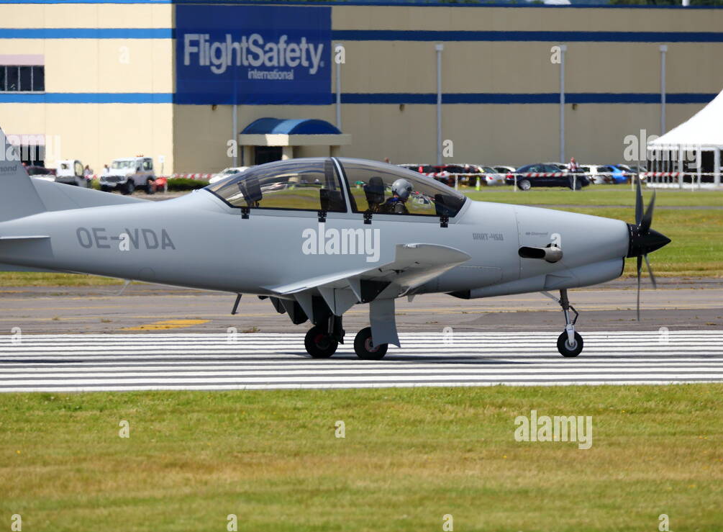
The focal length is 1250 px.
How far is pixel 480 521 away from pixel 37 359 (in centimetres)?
1018

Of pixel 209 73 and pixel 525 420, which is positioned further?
pixel 209 73

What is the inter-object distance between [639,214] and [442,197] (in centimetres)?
313

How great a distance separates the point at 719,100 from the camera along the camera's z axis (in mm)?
77461

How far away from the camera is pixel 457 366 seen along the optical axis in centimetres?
1661

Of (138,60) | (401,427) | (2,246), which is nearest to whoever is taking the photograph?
(401,427)

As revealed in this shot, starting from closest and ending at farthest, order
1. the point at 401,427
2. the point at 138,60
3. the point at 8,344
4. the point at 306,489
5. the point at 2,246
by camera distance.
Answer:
the point at 306,489, the point at 401,427, the point at 2,246, the point at 8,344, the point at 138,60

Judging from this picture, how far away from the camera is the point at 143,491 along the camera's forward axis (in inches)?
368

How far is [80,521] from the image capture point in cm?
842

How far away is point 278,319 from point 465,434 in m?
11.3

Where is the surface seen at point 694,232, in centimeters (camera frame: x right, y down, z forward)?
(1173, -119, 4418)

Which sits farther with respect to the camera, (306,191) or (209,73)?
(209,73)

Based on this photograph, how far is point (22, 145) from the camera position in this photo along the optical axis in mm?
78849

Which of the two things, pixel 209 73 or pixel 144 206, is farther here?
pixel 209 73

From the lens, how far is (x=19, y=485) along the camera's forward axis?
947 cm

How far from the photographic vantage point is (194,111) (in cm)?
7923

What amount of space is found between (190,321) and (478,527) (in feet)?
48.3

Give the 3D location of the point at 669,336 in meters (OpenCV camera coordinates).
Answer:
(4.97, 1.14, 20.23)

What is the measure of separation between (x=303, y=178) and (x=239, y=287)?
5.59ft

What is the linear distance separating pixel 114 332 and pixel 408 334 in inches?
194

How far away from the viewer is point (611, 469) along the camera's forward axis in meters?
10.3

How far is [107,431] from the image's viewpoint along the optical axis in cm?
1173

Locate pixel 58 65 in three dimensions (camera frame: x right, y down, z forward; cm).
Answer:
(-1901, -1255, 7812)
